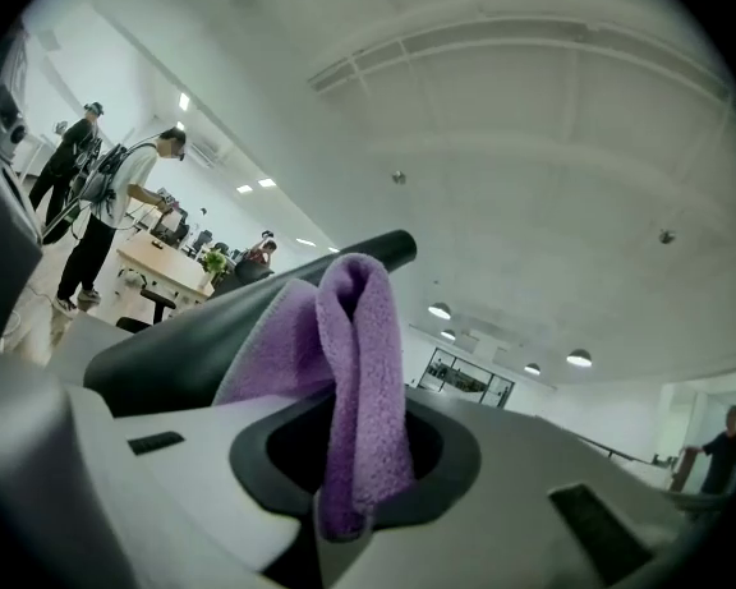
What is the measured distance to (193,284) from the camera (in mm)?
1102

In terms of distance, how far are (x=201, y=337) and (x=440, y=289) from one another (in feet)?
16.122

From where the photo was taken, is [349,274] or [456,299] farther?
[456,299]

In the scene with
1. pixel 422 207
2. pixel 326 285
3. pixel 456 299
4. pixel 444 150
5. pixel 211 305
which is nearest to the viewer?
pixel 326 285

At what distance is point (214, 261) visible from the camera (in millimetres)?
1181

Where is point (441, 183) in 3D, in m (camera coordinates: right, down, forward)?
(1.051, -1.552, 2.387)

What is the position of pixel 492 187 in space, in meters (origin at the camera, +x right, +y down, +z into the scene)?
(1.629, -1.363, 2.048)

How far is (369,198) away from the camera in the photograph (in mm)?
3053

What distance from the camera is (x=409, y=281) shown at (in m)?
4.801

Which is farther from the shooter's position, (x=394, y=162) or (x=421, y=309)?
(x=421, y=309)

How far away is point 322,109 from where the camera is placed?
1816 millimetres

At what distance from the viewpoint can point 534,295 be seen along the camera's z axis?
310.7 centimetres

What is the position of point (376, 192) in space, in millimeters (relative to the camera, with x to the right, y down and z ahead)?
(154, -1746, 3037)

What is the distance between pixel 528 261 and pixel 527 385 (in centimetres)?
536.5

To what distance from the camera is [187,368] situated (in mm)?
98

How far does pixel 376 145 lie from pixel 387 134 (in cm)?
25.0

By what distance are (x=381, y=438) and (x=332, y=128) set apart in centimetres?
306.0

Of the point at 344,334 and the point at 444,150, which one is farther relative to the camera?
the point at 444,150

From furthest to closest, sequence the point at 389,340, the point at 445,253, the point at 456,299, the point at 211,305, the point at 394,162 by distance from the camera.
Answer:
the point at 456,299, the point at 445,253, the point at 394,162, the point at 211,305, the point at 389,340

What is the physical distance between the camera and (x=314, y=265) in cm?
16.3

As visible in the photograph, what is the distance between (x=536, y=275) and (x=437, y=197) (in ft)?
7.168

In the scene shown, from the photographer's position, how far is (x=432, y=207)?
2806 mm

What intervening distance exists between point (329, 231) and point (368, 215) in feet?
2.613
